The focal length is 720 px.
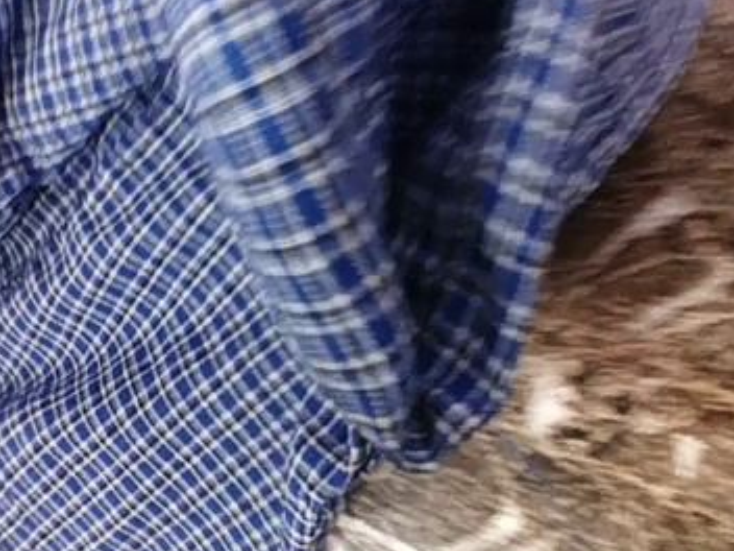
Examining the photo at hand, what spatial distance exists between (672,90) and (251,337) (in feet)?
0.344

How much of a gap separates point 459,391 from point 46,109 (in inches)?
4.67

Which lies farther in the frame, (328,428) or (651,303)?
(328,428)

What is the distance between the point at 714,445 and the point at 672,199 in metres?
0.051

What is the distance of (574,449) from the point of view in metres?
0.141

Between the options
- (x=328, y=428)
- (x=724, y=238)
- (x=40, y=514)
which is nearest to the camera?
(x=724, y=238)

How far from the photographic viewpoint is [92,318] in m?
0.172

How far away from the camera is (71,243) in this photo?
17.1cm

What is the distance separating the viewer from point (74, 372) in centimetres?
17.6

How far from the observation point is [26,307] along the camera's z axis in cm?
18.1

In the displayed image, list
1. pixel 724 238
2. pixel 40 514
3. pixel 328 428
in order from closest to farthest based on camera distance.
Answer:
pixel 724 238 < pixel 328 428 < pixel 40 514

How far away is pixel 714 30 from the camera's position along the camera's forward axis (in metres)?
0.126

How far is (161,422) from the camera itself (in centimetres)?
16.5

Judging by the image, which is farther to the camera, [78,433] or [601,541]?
[78,433]

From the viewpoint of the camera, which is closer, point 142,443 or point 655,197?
point 655,197

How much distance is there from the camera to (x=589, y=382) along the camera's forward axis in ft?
0.457

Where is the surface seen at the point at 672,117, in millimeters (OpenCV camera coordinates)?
(61, -31, 131)

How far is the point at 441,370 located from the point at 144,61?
0.095 metres

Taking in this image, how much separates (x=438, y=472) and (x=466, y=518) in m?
0.012

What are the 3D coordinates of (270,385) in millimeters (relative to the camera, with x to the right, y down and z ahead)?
(-22, 25, 160)

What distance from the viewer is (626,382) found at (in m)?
0.137

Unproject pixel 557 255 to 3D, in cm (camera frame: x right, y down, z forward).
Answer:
(3.9, -0.4, 14.1)

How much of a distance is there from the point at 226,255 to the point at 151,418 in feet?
0.145
